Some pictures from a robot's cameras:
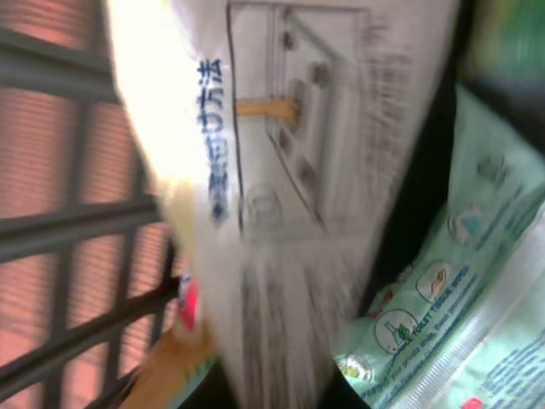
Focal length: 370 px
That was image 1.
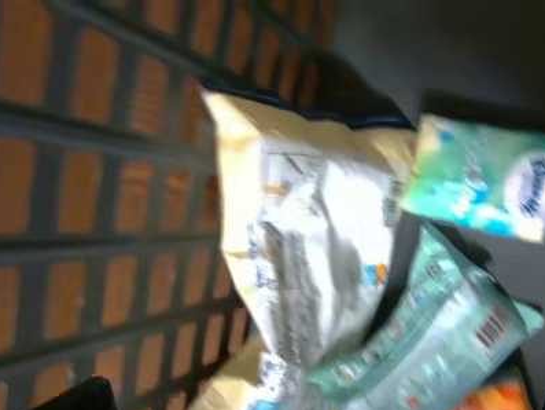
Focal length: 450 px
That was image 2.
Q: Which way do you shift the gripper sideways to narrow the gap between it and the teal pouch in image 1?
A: right
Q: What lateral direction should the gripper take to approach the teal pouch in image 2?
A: right
